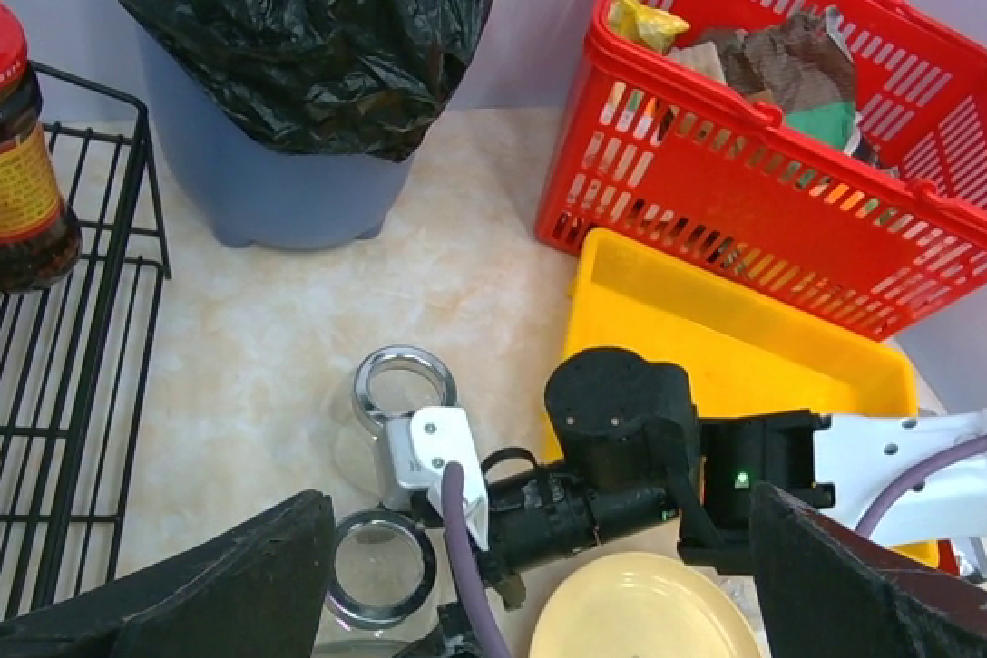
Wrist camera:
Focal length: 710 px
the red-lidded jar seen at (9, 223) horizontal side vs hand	left
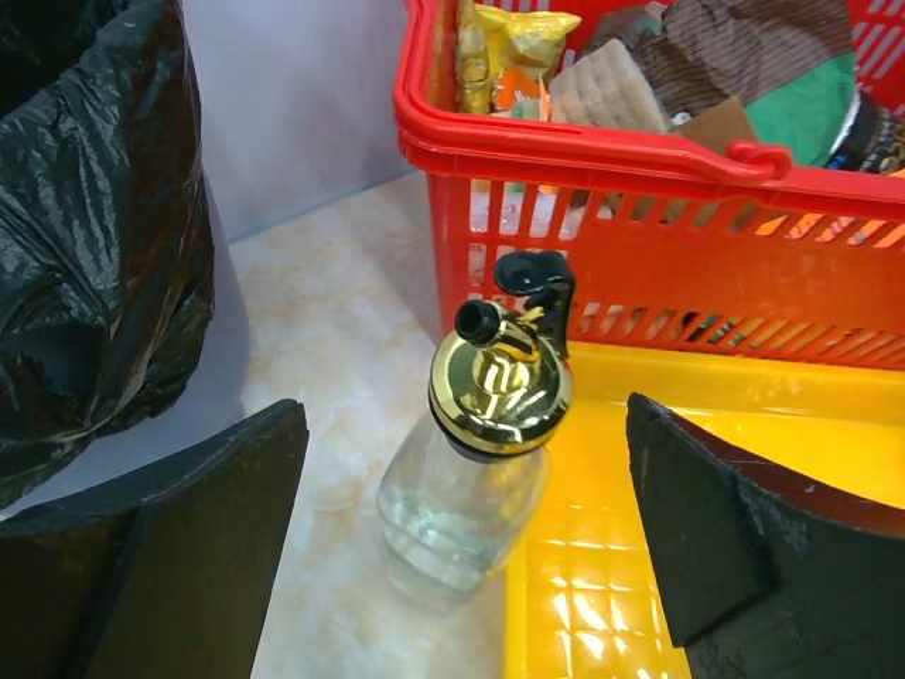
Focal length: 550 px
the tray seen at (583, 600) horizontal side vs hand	right
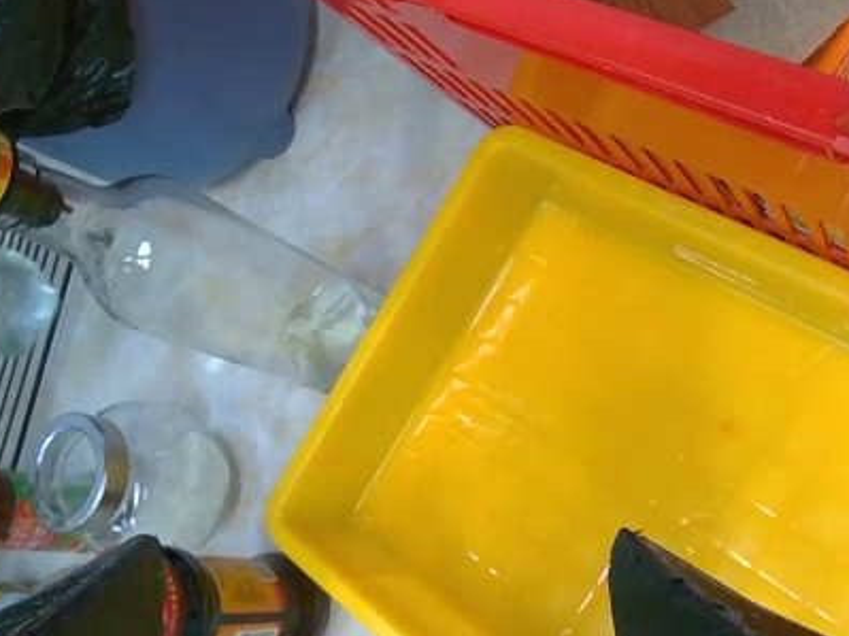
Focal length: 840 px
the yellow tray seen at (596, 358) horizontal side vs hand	right
